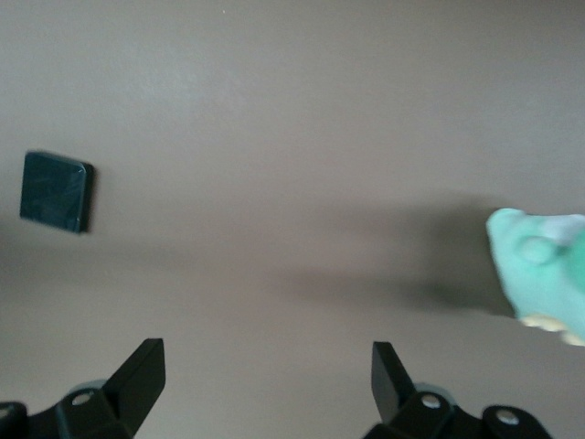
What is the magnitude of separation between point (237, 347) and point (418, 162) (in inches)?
12.29

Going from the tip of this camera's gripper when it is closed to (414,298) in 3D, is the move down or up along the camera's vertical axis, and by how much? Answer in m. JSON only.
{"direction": "down", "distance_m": 0.033}

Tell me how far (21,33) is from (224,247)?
12.64 inches

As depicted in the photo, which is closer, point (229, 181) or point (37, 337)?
point (229, 181)

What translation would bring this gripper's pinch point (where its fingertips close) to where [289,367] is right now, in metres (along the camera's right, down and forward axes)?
(0.004, 0.126, 0.284)

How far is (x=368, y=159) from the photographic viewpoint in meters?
0.391

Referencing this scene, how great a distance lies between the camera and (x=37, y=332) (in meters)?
0.458

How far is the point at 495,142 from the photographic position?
0.379 meters

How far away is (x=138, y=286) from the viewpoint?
1.432 ft

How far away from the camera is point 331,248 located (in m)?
0.413

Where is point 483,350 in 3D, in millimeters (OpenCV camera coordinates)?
(230, 159, 429)

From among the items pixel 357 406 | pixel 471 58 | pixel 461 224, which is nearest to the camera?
pixel 471 58

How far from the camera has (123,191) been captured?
1.356 ft

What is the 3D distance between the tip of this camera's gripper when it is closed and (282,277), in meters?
0.260

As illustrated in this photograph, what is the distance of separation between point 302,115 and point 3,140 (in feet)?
1.145

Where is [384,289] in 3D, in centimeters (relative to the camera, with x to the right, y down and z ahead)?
(10.6, 8.1, 42.0)

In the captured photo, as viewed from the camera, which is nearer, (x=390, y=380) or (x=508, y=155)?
(x=390, y=380)

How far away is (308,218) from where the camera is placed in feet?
1.337

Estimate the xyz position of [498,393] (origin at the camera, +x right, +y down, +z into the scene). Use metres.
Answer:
(0.255, 0.217, 0.439)

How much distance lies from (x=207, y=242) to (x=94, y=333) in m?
0.198

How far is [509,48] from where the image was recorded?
36.0cm

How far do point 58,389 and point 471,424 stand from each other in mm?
553

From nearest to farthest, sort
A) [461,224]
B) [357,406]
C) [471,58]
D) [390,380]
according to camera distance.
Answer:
[390,380] < [471,58] < [461,224] < [357,406]

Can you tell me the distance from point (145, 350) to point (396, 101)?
1.123ft

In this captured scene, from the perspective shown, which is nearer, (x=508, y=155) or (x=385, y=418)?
(x=385, y=418)

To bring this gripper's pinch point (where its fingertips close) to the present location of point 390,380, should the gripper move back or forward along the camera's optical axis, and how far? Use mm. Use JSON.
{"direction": "back", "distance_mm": 46}

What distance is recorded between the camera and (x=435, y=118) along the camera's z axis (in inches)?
14.87
